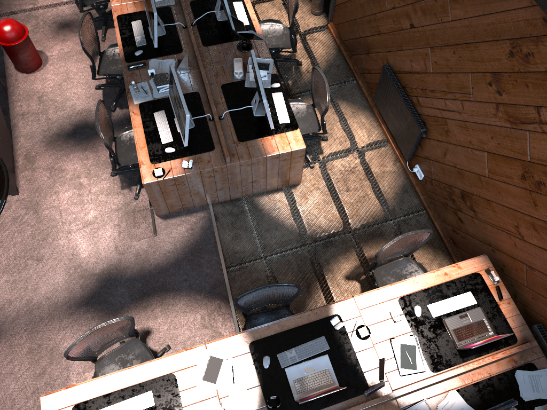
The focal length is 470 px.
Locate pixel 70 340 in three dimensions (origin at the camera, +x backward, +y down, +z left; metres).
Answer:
(-4.75, 1.36, 2.04)

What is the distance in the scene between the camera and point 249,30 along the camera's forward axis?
5868 mm

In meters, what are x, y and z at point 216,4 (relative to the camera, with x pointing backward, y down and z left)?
(-6.08, -2.58, 0.74)

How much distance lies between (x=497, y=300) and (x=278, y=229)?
2341mm

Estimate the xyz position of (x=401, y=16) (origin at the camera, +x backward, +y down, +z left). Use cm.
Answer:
(-504, -201, -136)

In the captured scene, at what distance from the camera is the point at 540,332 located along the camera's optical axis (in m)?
4.15

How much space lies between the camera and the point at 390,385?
12.9 ft

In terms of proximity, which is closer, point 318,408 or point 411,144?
point 318,408

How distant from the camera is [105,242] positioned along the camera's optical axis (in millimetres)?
5268

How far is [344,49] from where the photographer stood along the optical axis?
21.9ft

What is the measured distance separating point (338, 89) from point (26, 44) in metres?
4.11

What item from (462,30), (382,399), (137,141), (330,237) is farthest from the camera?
(330,237)

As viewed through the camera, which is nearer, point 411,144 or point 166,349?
point 166,349

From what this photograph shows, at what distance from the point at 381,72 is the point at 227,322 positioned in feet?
11.5

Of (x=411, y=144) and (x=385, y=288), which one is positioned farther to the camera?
(x=411, y=144)

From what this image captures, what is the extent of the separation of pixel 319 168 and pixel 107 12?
3947 mm

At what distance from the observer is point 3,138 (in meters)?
5.61

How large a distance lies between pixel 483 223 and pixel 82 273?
4160 mm

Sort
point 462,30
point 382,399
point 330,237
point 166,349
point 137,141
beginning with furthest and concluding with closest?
point 330,237 > point 137,141 > point 166,349 > point 462,30 > point 382,399

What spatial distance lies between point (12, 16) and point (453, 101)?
631cm

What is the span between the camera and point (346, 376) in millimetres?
3941

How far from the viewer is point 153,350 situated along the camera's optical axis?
4.73 meters

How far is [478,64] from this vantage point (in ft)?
13.3
